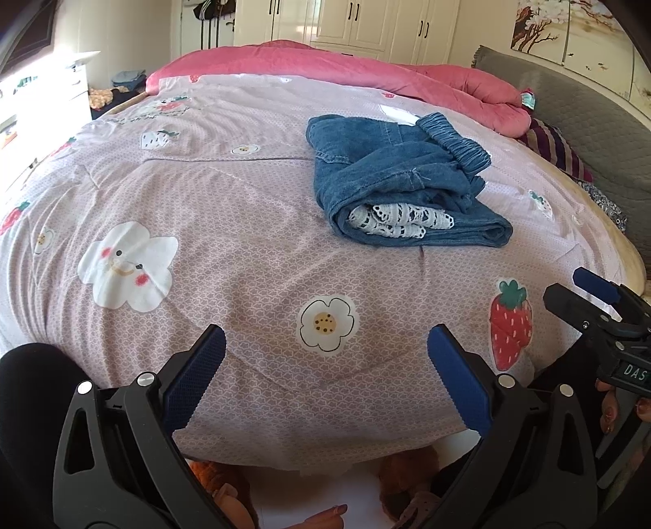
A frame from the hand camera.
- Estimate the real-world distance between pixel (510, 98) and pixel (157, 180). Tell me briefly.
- The estimated distance from pixel (157, 180) to pixel (510, 98) is 140.0 cm.
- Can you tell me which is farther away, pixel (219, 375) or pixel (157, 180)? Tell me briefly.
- When pixel (219, 375) and pixel (157, 180) are compared by camera distance, the farther is pixel (157, 180).
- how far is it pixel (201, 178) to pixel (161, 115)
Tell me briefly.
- The segment joining pixel (201, 178) and pixel (161, 115) has a length of 32.2 cm.
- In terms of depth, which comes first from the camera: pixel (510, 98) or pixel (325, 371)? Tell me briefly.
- Between pixel (510, 98) and pixel (325, 371), the one more in the foreground is pixel (325, 371).
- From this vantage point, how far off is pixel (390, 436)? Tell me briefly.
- Pixel (390, 436) lies at roughly 12.0 cm from the camera.
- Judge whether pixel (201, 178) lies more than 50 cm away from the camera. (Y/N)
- N
